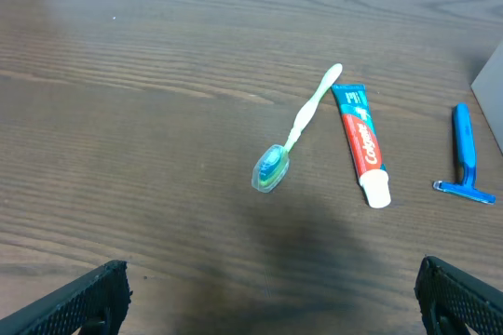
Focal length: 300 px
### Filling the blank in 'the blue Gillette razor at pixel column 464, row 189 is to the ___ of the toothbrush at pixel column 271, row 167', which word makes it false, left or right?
left

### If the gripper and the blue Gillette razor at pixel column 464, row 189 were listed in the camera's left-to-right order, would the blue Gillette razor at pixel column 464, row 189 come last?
yes

